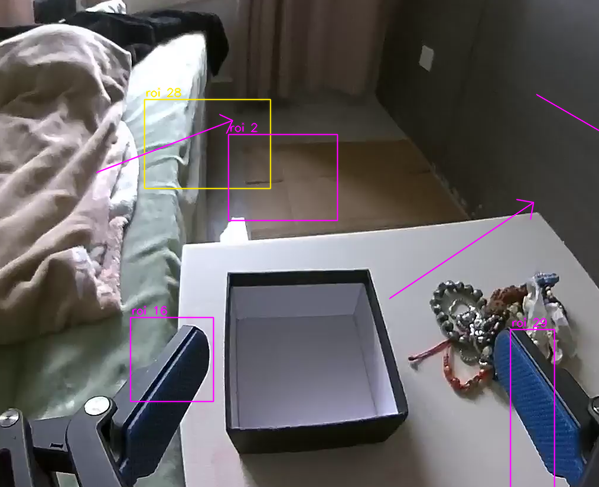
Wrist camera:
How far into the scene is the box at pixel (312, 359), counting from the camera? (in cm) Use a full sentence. Looking through the camera, the box at pixel (312, 359) is about 27.1 centimetres away.
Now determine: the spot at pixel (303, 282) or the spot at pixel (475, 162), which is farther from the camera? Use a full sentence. Looking at the spot at pixel (303, 282) and the spot at pixel (475, 162), the one further back is the spot at pixel (475, 162).
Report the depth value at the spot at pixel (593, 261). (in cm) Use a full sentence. From where the picture was taken, the spot at pixel (593, 261) is about 61.3 centimetres away.
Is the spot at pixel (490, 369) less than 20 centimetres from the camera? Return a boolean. False
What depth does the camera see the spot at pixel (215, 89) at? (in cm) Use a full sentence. The z-distance from the camera to the spot at pixel (215, 89) is 156.9 centimetres.
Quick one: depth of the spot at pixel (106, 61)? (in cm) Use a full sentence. The z-distance from the camera to the spot at pixel (106, 61) is 52.0 centimetres.
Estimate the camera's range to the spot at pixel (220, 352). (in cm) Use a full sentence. The camera sees the spot at pixel (220, 352) at a depth of 27.3 centimetres.
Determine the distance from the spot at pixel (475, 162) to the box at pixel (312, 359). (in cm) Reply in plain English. Straight-line distance, the spot at pixel (475, 162) to the box at pixel (312, 359): 99.0 centimetres.
